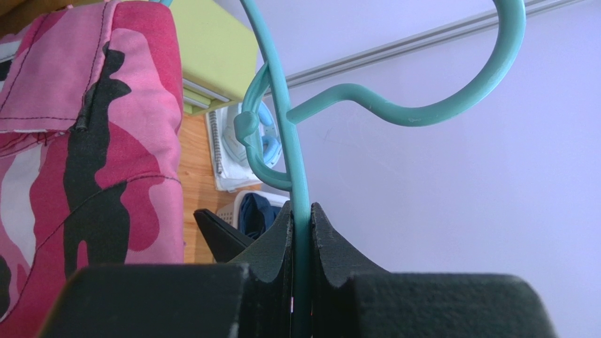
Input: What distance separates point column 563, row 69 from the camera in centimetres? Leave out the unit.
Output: 61.9
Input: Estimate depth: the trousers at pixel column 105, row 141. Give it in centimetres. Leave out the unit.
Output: 18.8
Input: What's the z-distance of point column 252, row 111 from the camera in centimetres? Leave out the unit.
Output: 14.5
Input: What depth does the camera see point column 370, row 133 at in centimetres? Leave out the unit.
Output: 81.6
